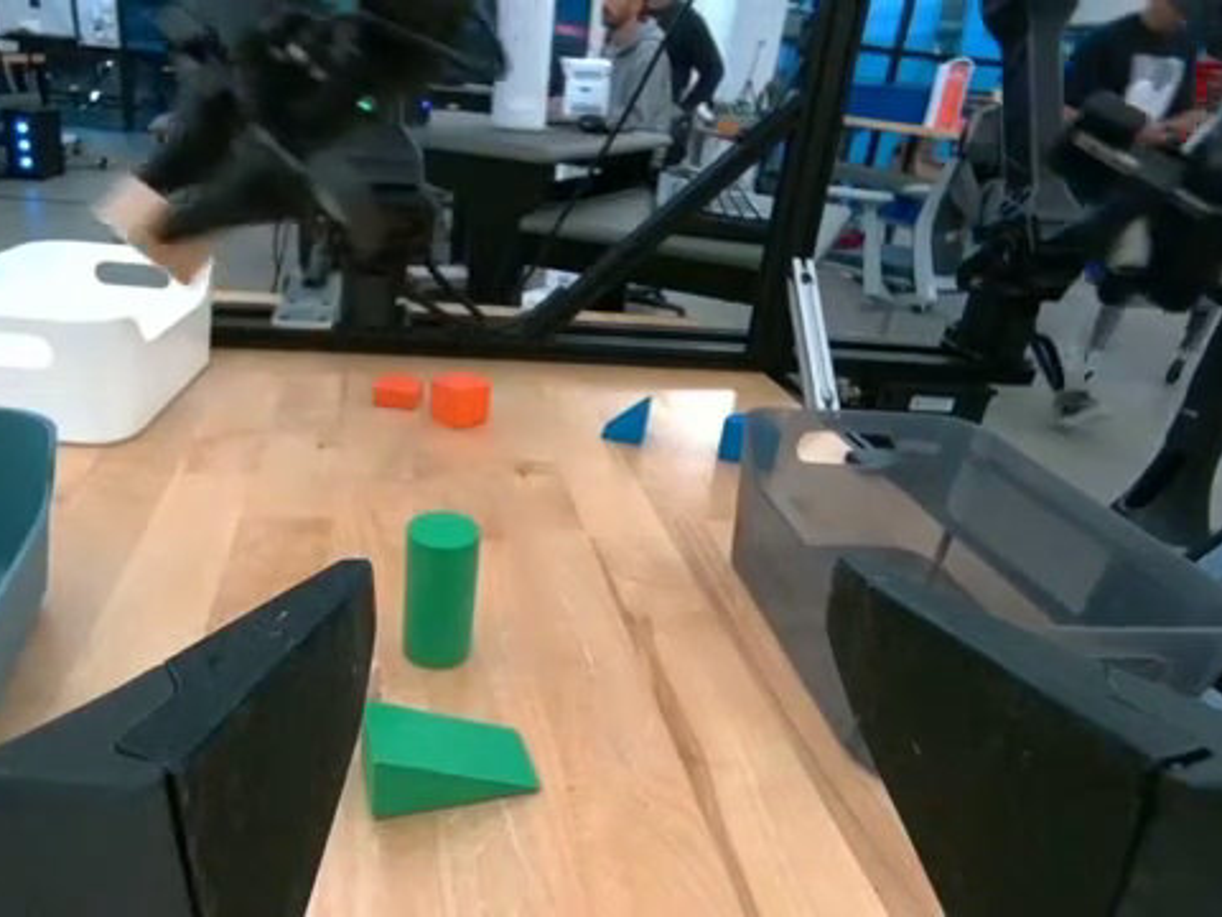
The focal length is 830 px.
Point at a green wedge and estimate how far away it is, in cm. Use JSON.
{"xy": [446, 760], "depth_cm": 27.9}
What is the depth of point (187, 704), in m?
0.067
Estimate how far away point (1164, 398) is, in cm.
360.5
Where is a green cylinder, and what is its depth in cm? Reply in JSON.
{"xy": [439, 587], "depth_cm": 32.7}
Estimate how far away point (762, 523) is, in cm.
40.8
